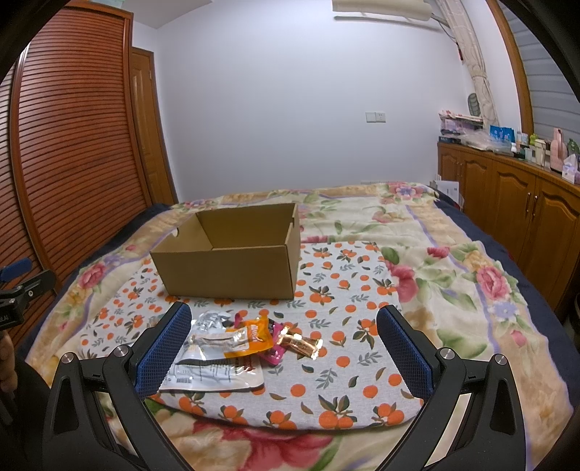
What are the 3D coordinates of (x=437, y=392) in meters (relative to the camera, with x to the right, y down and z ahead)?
(0.049, 0.048, 0.045)

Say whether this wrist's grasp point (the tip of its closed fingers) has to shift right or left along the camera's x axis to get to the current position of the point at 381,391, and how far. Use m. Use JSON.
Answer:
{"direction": "right", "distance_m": 0.132}

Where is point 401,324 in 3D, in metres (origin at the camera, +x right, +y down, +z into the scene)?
(0.054, 0.038, 0.086)

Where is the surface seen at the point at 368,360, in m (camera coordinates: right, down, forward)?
(0.127, 0.182, 0.285)

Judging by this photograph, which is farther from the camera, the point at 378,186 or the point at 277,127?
the point at 277,127

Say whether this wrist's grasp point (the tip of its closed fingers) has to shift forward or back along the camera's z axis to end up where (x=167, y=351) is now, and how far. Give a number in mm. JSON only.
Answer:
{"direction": "back", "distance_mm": 50}

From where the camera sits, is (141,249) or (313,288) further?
(141,249)

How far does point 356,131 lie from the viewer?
1.647m

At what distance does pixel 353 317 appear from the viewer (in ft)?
1.210

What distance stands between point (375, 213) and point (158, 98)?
2.251m

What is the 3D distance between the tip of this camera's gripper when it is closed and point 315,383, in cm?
22.0

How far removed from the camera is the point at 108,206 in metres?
0.787

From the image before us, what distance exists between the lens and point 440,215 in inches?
28.98

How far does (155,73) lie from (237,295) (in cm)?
242.5

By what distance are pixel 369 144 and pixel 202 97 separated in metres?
1.560

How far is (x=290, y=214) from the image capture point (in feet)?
1.959

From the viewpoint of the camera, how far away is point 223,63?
4.849ft

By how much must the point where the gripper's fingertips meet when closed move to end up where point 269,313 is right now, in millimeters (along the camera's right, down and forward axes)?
(-28, 103, 282)

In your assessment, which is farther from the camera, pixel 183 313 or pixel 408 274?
pixel 408 274

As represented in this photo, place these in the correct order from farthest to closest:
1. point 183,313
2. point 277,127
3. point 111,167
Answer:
1. point 277,127
2. point 111,167
3. point 183,313

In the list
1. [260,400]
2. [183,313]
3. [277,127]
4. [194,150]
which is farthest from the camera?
[194,150]

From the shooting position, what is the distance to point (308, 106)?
5.284ft

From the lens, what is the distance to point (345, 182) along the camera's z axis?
1.873 meters

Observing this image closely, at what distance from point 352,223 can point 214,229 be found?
1.547 ft

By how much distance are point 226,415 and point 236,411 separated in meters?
0.016

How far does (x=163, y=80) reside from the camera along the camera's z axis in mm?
1564

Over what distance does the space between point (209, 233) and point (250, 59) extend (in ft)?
5.696
